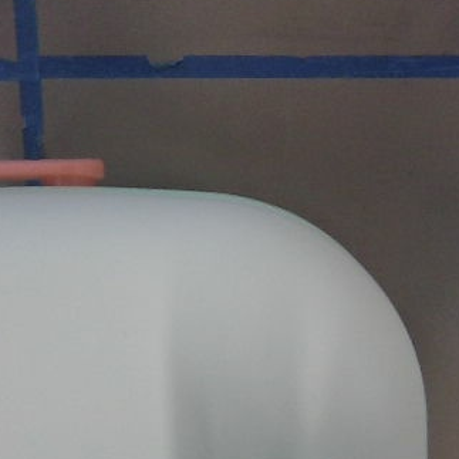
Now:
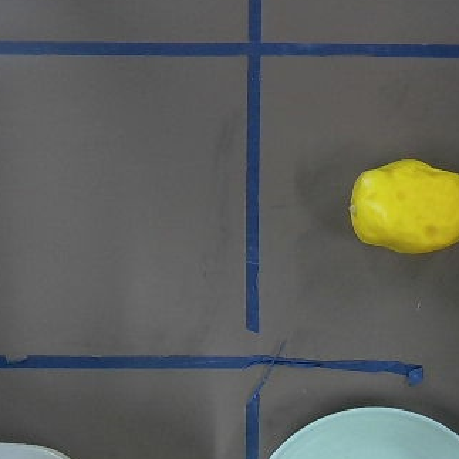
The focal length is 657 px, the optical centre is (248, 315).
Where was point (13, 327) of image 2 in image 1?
[159, 5]
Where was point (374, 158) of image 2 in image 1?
out of view
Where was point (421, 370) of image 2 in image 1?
out of view
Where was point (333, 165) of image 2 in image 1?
out of view
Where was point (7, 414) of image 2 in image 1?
[153, 156]
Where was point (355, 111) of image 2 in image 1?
out of view
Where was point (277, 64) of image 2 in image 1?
out of view
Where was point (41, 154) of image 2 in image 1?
out of view
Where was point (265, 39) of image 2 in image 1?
out of view
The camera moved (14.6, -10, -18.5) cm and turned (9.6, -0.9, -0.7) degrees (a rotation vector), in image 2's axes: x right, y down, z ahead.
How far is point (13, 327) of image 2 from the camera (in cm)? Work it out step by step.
Match in image 1: (159, 5)
Lens distortion: small
Without the rotation = (159, 5) rotated by (-9.6, 0.9, 0.7) degrees = (178, 130)
Parallax in y = 130 − 327 = -197 px
Pixels from centre = 130 − 315 = -185 px
Depth = (focal length × move down − pixels from centre × move ahead) / parallax = (657 × (-10) − (-185) × (-18.5)) / (-197) = (-6570 − 3422.5) / (-197) = -9992.5 / (-197) = 50.7 cm
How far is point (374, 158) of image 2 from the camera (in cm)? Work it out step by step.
Match in image 1: out of view, so can't triangulate
Depth ≈ 50.3 cm
